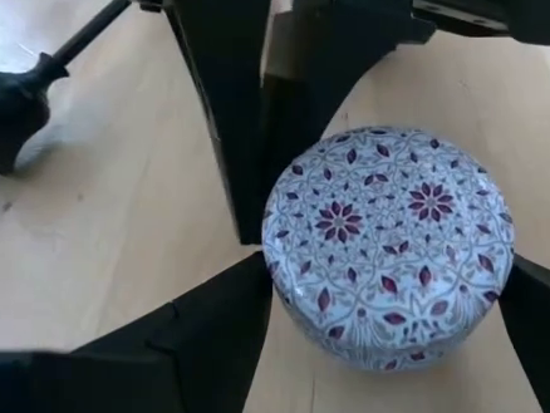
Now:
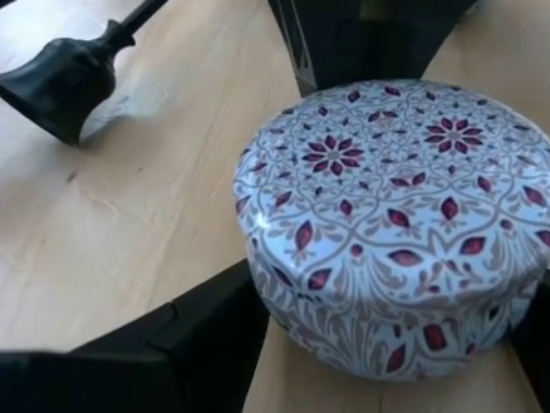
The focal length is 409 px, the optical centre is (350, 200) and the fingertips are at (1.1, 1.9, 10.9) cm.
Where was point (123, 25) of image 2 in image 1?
[55, 59]
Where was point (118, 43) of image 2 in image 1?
[51, 75]
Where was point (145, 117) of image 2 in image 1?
[79, 144]
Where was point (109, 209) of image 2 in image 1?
[52, 237]
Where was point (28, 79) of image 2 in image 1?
out of view
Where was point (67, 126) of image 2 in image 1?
[0, 157]
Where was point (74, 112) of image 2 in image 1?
[7, 143]
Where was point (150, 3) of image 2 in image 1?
[80, 37]
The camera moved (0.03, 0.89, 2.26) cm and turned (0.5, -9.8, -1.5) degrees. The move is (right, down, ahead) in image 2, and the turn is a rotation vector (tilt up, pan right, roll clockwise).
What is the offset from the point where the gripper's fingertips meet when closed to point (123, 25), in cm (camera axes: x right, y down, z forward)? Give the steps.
In image 1: (55, 59)
Lens distortion: small
With the camera's turn undone = (55, 59) rotated by (-0.5, 9.8, 1.5) degrees = (154, 70)
Shift in y = 70 − 25 = 45 px
Pixels from centre = 70 − 200 = -130 px
Depth = (focal length × move down − pixels from centre × move ahead) / shift = (409 × 0.89 − (-130) × 2.26) / 45 = (364.01 − (-293.8)) / 45 = 657.81 / 45 = 14.6 cm
Right of the camera = (x − centre x) × depth / focal length = (123 − 350) × 14.6 / 409 = -8.1 cm
Down from the camera = (y − centre y) × depth / focal length = (25 − 200) × 14.6 / 409 = -6.2 cm
Offset = (right, down, depth) − fingertips = (-8.1, -6.2, 14.6) − (1.1, 1.9, 10.9) = (-9.2, -8.1, 3.7) cm
Would closing now pinch that exact spot? no
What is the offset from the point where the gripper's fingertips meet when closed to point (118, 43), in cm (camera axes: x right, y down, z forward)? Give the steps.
In image 1: (51, 75)
Lens distortion: small
With the camera's turn undone = (51, 75) rotated by (-0.5, 9.8, 1.5) degrees = (151, 85)
Shift in y = 85 − 43 = 42 px
Pixels from centre = 85 − 200 = -115 px
Depth = (focal length × move down − pixels from centre × move ahead) / shift = (409 × 0.89 − (-115) × 2.26) / 42 = (364.01 − (-259.9)) / 42 = 623.91 / 42 = 14.9 cm
Right of the camera ≈ -8.6 cm
Down from the camera ≈ -5.8 cm
Offset = (right, down, depth) − fingertips = (-8.6, -5.8, 14.9) − (1.1, 1.9, 10.9) = (-9.7, -7.7, 4.0) cm
Would closing now pinch that exact spot? no
